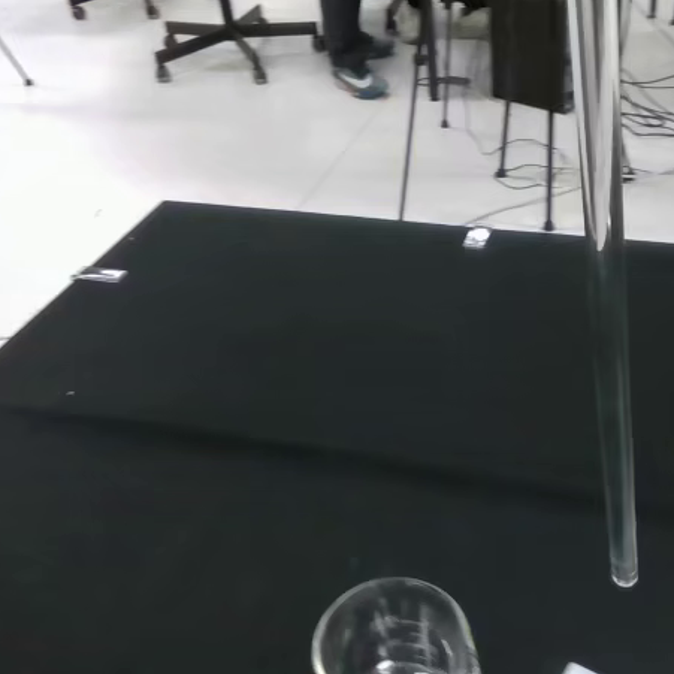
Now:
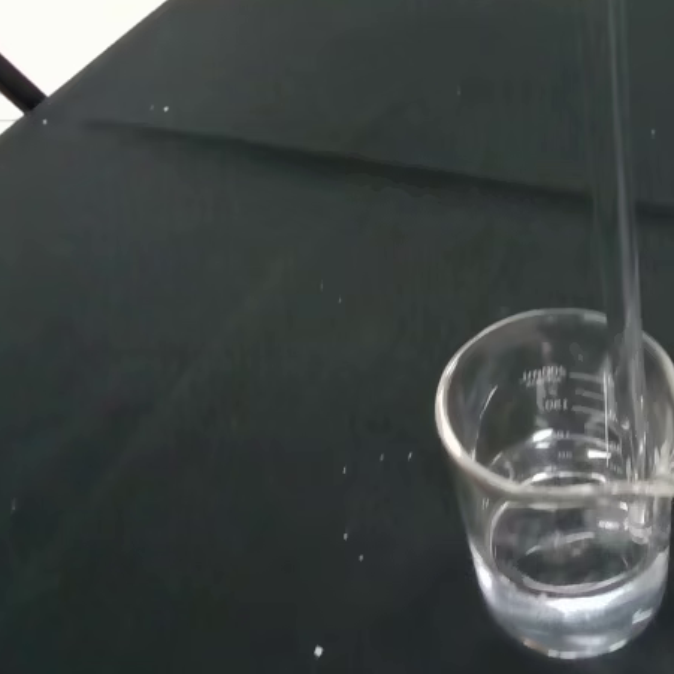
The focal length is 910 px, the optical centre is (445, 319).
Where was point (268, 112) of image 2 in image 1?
[158, 396]
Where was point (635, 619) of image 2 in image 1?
out of view
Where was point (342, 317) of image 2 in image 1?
[229, 573]
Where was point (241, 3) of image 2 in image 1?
[129, 296]
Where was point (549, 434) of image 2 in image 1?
[389, 664]
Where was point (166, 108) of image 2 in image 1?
[71, 392]
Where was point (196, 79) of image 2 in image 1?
[94, 366]
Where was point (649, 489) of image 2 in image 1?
out of view
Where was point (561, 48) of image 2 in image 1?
[391, 340]
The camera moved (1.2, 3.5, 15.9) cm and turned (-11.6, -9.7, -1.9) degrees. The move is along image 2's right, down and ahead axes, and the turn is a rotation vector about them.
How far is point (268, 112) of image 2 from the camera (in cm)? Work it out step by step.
Same point in image 1: (158, 396)
Lens distortion: small
With the camera's turn undone = (158, 396) rotated by (11.6, 9.7, 1.9) degrees = (321, 204)
Disparity in y = 204 - 112 = 92 px
Pixels from centre = 204 - 319 = -115 px
Depth = (focal length · move down - pixels from centre · move ahead) / disparity = (910 · 3.5 - (-115) · 15.9) / 92 = (3185 - (-1828.5)) / 92 = 5013.5 / 92 = 54.5 cm
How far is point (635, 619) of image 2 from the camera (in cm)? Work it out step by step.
Same point in image 1: out of view, so can't triangulate
Depth by eye ≈ 28.9 cm
